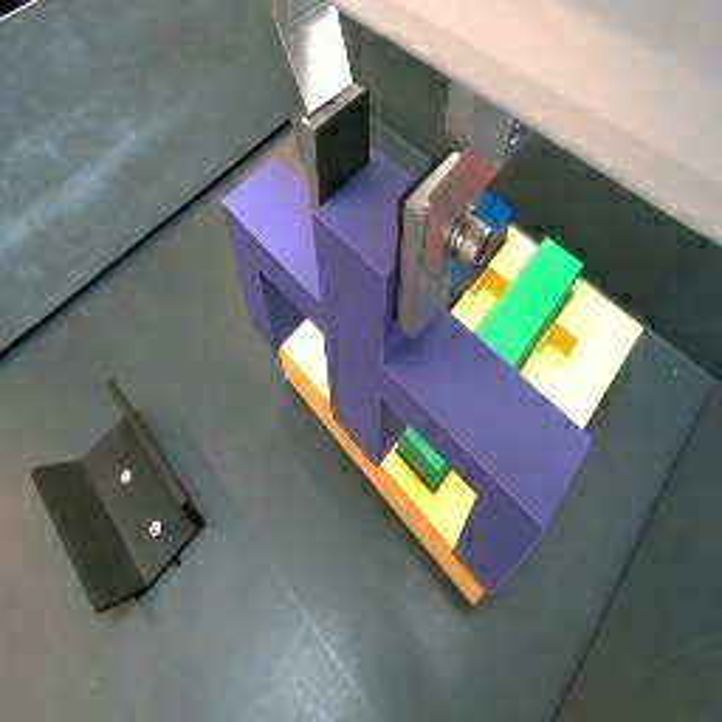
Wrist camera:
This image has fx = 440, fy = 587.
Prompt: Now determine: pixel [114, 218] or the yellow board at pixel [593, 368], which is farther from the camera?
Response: Pixel [114, 218] is further away.

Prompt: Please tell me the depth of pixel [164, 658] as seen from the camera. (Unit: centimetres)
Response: Estimated at 34 cm.

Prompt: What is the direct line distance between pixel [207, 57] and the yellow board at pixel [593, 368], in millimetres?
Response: They're about 519 mm apart.

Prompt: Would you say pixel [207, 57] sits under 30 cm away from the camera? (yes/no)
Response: no

